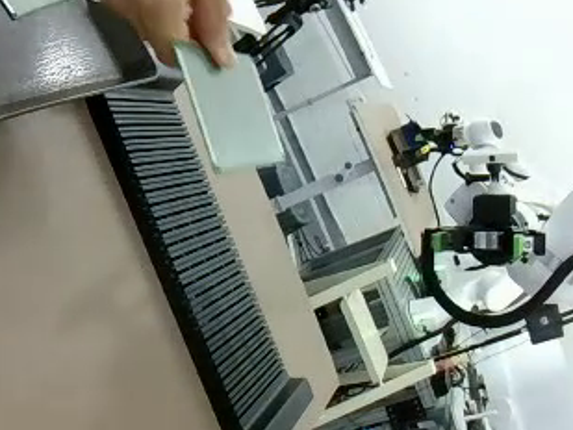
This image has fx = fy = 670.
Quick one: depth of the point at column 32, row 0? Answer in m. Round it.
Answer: 0.6 meters.
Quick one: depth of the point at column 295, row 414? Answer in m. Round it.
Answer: 0.8 meters.
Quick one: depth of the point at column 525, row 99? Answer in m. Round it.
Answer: 3.7 meters.
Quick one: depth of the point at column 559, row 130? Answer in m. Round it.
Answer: 3.7 meters.
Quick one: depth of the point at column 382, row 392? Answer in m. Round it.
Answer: 2.6 meters.
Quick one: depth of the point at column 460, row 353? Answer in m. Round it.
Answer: 2.8 meters.
